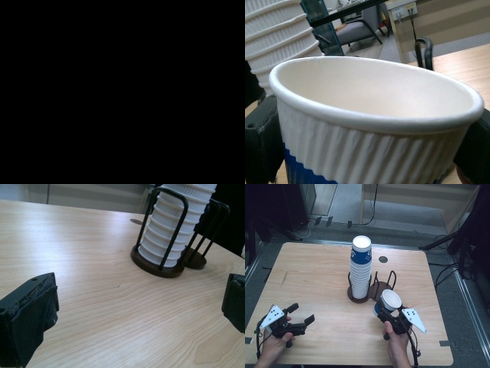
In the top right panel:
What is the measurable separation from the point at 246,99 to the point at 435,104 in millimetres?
1502

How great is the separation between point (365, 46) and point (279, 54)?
11.353ft

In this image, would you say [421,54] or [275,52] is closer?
[275,52]

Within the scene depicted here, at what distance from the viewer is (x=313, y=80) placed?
86mm

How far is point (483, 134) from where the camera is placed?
68 millimetres

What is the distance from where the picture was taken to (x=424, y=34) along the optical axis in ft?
4.855

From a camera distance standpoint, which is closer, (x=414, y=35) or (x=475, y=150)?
(x=475, y=150)

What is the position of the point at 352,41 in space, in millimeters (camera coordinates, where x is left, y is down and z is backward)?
(271, -878, -3361)

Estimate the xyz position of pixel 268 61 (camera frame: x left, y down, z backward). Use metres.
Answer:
(0.091, -0.028, -0.170)

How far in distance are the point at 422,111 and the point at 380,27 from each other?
382.2cm

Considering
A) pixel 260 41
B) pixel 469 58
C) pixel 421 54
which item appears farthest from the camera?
pixel 469 58

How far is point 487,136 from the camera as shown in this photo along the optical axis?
0.219 ft

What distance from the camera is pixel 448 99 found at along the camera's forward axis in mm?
82

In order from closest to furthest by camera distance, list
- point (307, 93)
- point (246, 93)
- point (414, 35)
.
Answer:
point (307, 93)
point (246, 93)
point (414, 35)

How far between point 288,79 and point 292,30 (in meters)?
0.117

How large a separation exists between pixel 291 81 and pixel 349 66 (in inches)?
1.25

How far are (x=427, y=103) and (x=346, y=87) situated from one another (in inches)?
1.55

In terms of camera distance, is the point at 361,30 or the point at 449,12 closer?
the point at 449,12

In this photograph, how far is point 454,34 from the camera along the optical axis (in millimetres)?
1452

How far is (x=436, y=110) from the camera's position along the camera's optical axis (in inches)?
3.43

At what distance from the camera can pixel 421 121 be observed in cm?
4.7

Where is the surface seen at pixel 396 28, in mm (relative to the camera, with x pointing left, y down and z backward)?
(-216, -478, -1478)

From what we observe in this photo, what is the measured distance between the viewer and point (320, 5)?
2192 millimetres
